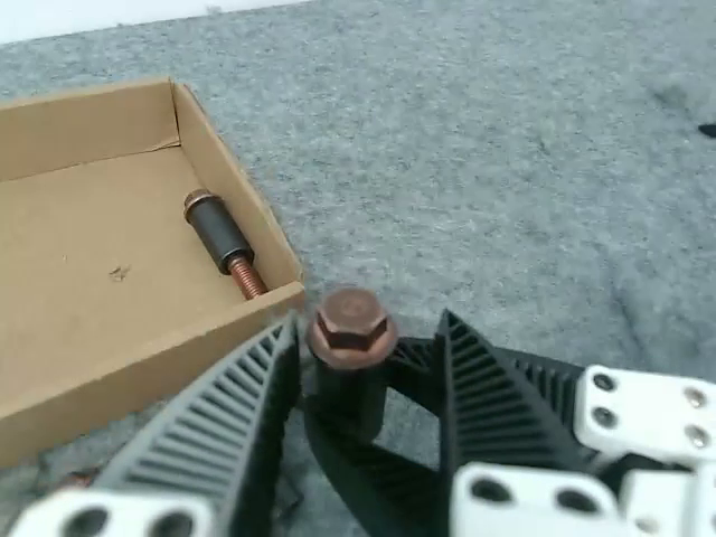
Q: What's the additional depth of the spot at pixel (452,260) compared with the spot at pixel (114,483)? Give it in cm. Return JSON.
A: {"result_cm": 18.2}
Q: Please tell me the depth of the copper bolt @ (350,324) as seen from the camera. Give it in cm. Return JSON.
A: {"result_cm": 10.7}
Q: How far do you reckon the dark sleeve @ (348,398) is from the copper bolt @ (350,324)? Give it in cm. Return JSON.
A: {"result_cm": 2.0}
